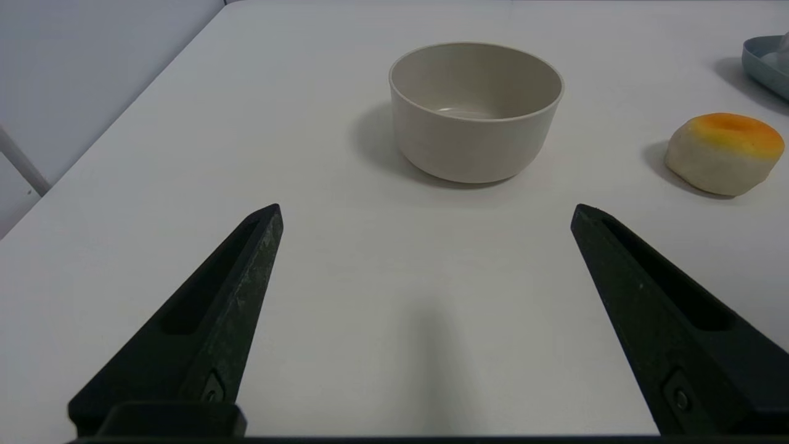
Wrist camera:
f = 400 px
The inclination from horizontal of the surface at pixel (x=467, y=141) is 87 deg.
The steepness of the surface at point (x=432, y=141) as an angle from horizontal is 86 deg.
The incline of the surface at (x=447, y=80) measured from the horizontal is 78 deg.
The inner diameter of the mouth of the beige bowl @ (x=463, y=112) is 10.2 centimetres.
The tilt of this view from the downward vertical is 45 deg.
